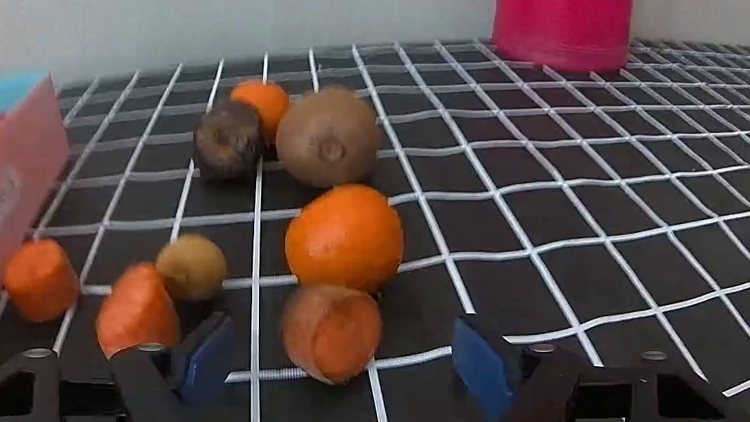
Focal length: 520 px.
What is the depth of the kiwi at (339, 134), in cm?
24.3
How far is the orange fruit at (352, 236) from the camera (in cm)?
18.2
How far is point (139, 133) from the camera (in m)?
0.318
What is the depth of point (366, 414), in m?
0.147
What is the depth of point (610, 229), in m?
0.217
